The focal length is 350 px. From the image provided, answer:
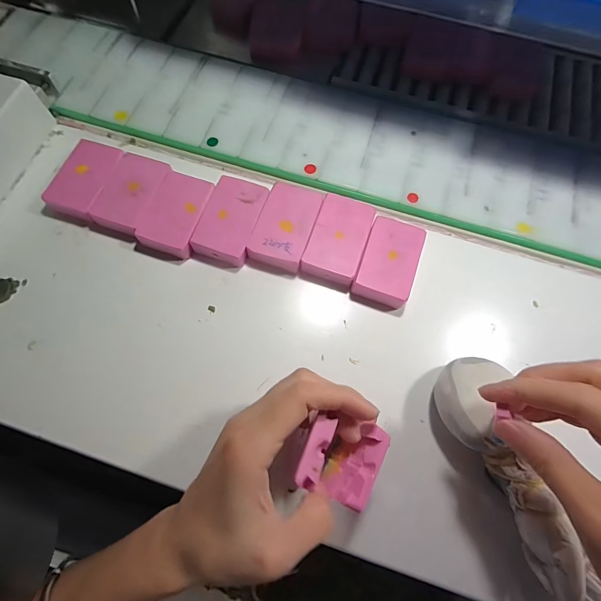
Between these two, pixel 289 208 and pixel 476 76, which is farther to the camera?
pixel 476 76

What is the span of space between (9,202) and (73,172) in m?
0.07

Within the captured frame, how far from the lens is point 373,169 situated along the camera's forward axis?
0.32 metres

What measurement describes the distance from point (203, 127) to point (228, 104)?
0.117 ft

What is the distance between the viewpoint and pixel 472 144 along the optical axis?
0.34 meters

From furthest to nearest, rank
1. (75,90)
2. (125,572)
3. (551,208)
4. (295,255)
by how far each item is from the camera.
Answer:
1. (75,90)
2. (551,208)
3. (295,255)
4. (125,572)

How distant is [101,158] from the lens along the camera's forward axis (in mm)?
305

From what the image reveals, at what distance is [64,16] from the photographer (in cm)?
38.8

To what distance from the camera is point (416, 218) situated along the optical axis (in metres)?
0.31

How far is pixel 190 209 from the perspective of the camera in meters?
0.29

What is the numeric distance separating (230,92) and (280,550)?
37.6 cm

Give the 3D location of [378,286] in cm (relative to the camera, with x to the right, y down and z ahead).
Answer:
(6.1, -1.1, 27.4)

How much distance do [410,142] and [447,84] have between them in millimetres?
92

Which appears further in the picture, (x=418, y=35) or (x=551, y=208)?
(x=418, y=35)

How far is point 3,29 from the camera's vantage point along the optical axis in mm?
380

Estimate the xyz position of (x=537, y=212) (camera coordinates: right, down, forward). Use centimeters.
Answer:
(20.8, -7.7, 31.0)

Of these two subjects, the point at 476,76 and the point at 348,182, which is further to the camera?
the point at 476,76

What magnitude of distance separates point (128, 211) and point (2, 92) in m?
0.15

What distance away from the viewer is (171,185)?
29.7cm

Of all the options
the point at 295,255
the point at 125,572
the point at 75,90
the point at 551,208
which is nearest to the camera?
the point at 125,572

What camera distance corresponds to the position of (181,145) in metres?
0.33

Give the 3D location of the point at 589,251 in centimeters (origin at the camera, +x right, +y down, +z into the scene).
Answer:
(24.5, -4.1, 29.9)

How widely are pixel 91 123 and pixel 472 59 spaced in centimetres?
38.1
